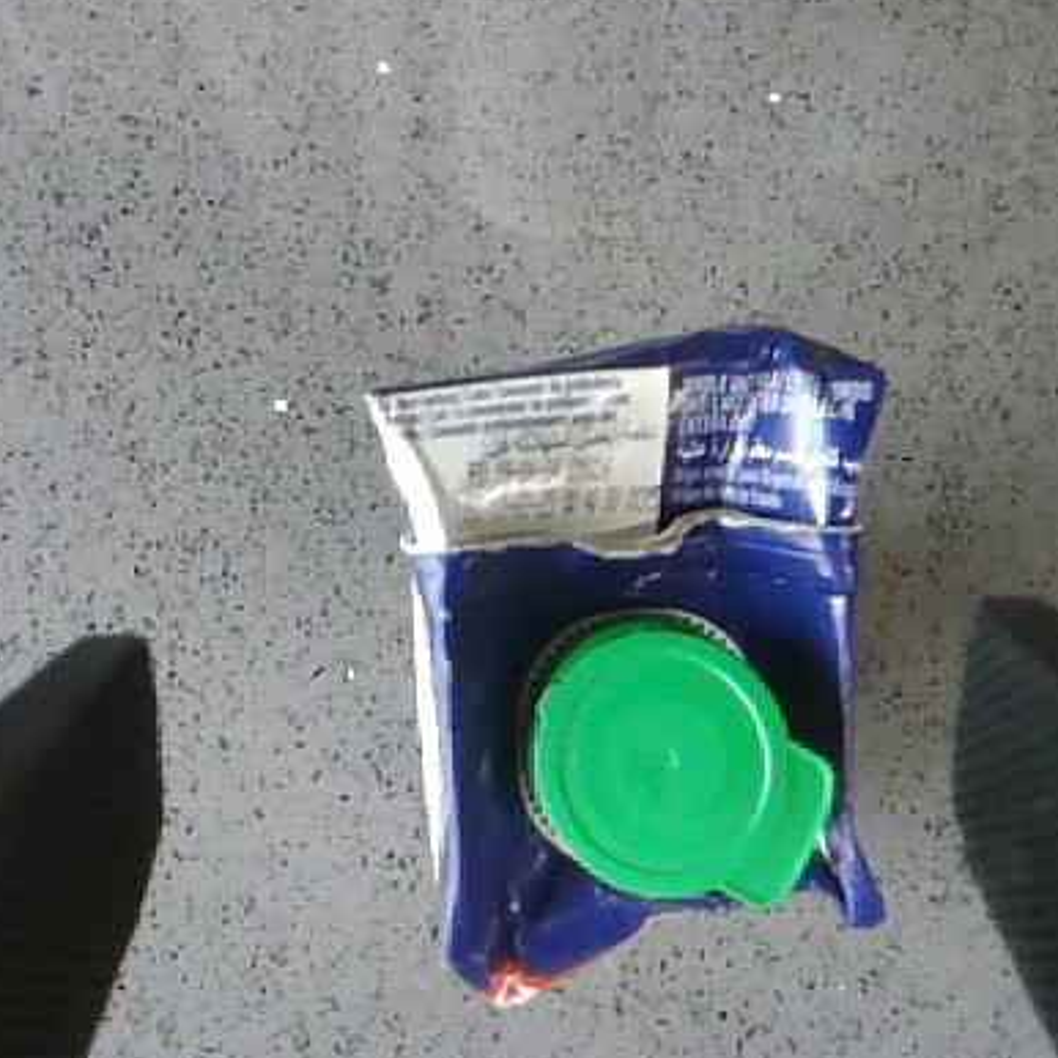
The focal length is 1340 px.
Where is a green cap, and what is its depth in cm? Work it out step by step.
Pixel: (661, 763)
Edges: (560, 661), (790, 892)
Size in the image = √((790 − 560)² + (892 − 661)²) = 326 px
Actual size ≈ 3.9 cm
Depth = focal length × actual size / size in the image = 1340 × 3.9 / 326 = 16.0 cm
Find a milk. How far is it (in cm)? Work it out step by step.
Pixel: (634, 694)
Edges: (622, 350), (697, 904)
Size in the image = √((697 − 622)² + (904 − 350)²) = 559 px
Actual size ≈ 6.9 cm
Depth = focal length × actual size / size in the image = 1340 × 6.9 / 559 = 16.5 cm
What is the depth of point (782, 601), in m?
0.178
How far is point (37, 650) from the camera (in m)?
0.360
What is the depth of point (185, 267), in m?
0.392
